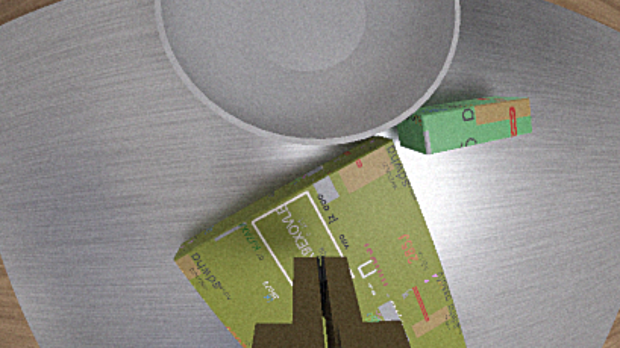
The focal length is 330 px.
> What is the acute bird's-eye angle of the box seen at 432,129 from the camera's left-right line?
12°
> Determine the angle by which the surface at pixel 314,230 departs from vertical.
90°
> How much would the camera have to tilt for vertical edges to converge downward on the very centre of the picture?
14°
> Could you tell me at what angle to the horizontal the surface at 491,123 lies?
0°
